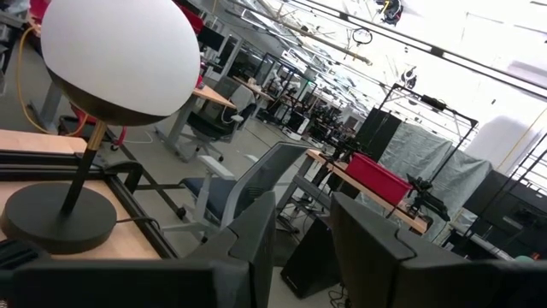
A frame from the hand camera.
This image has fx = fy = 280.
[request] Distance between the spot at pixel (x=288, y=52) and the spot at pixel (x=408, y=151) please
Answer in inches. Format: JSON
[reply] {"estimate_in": 118.9}
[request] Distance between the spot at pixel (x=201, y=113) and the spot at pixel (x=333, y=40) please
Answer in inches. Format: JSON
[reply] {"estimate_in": 126.5}
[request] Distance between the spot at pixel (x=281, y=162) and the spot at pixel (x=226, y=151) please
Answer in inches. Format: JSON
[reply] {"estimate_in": 88.3}
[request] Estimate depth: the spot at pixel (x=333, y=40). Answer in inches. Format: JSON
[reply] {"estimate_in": 203.5}
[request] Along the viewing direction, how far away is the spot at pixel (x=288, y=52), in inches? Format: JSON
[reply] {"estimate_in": 213.8}
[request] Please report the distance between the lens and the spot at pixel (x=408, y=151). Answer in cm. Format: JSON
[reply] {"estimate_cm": 376.2}
